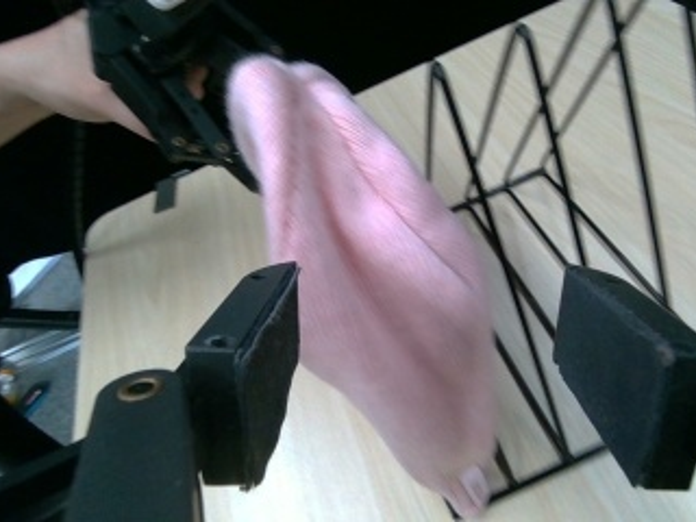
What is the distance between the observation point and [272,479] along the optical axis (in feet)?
0.915

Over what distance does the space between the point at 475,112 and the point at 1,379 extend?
1.442 m

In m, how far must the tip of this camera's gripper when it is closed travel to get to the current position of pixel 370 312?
0.038

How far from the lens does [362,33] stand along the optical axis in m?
1.047

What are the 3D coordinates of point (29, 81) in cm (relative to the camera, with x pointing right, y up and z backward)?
(-19.2, 10.9, -29.9)

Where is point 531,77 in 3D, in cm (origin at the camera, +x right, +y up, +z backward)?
(16.6, 16.5, -41.3)

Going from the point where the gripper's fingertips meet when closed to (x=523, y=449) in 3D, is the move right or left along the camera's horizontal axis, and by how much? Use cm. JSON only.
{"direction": "right", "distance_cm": 7.6}

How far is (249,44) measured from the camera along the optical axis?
0.280 meters

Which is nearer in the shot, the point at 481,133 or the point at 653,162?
the point at 653,162

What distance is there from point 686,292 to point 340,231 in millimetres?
235

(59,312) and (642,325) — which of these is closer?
(642,325)

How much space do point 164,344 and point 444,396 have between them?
0.266 metres

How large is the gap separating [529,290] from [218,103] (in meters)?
0.225

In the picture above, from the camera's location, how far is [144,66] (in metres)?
0.253

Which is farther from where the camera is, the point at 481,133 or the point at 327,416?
the point at 481,133

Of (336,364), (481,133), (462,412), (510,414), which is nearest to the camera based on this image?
(336,364)

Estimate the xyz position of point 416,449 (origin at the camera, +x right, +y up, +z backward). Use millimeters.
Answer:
(25, -69, -171)

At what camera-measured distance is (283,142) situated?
0.460 ft

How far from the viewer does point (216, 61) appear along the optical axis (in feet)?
0.906

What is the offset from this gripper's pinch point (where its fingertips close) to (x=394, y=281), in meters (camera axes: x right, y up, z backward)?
(-0.003, 0.000, -0.033)

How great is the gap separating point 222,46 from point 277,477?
9.89 inches

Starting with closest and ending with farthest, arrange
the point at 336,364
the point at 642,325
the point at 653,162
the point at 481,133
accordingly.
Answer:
the point at 642,325 → the point at 336,364 → the point at 653,162 → the point at 481,133

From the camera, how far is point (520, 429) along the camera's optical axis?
0.820ft

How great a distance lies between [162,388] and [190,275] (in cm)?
34.8

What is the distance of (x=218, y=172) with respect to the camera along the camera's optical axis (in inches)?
18.58

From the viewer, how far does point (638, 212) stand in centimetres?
30.3

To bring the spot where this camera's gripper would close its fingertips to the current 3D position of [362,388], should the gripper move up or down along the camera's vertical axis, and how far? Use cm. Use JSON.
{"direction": "down", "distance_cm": 3.4}
